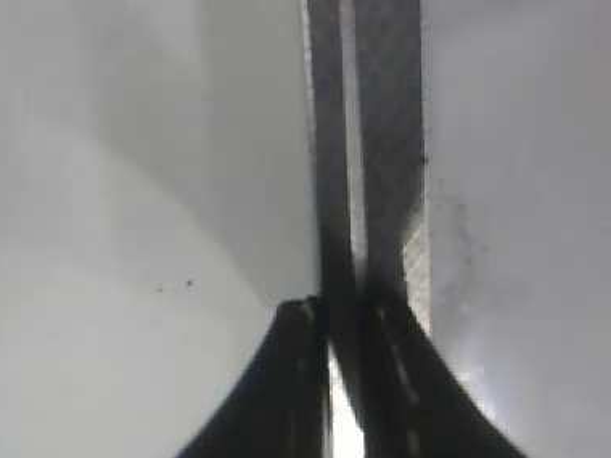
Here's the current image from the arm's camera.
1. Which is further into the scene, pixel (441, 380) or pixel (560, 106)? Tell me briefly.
That would be pixel (560, 106).
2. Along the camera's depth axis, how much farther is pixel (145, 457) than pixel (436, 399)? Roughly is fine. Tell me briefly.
Around 10cm deeper.
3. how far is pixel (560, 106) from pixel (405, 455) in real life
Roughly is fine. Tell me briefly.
Best guess: 9cm.
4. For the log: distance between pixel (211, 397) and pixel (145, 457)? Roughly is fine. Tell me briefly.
2cm
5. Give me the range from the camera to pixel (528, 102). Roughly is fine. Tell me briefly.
15cm from the camera.
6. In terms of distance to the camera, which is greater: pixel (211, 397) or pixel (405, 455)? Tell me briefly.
Pixel (211, 397) is further away.
